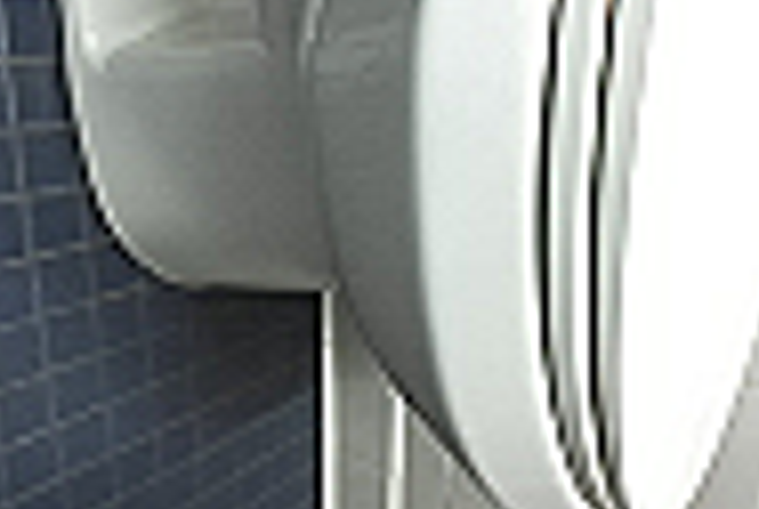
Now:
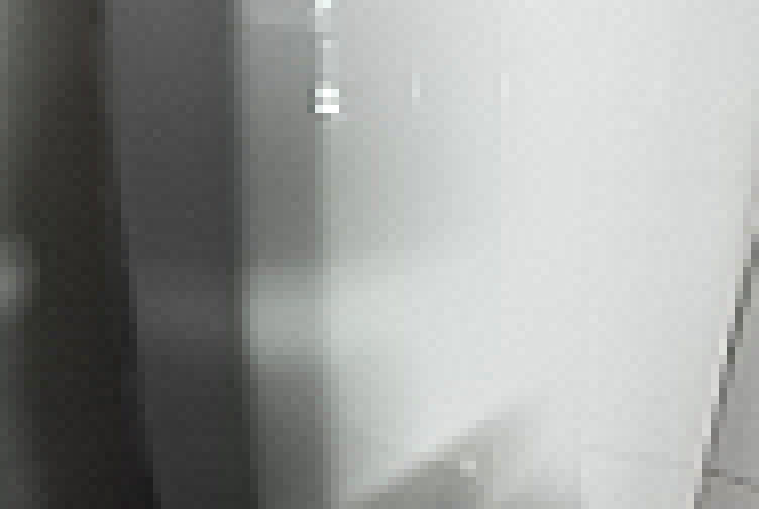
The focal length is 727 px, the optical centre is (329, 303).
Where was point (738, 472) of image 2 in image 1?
out of view
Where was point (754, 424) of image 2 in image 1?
out of view
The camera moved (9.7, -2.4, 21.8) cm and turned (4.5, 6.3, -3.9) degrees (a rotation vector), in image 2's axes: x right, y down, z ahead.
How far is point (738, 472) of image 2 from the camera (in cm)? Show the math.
Same point in image 1: out of view, so can't triangulate
Depth ≈ 38.8 cm
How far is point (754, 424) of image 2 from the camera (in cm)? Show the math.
Same point in image 1: out of view, so can't triangulate
Depth ≈ 38.2 cm
